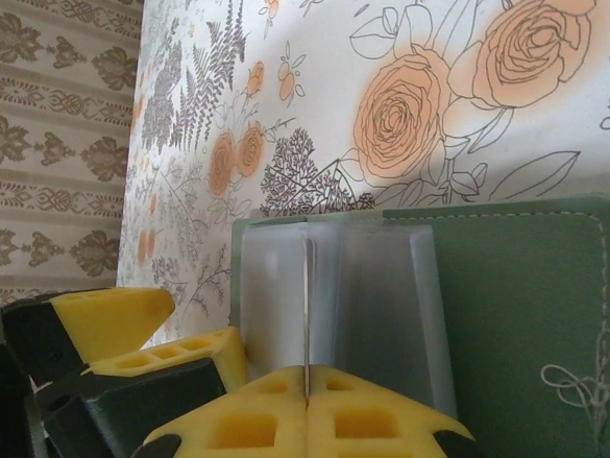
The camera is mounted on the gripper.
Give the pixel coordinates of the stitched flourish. (580, 382)
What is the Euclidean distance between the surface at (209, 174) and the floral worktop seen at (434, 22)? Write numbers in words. eighteen centimetres
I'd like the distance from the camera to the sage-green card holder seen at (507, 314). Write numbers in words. nine centimetres
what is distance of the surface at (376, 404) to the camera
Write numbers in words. seven centimetres
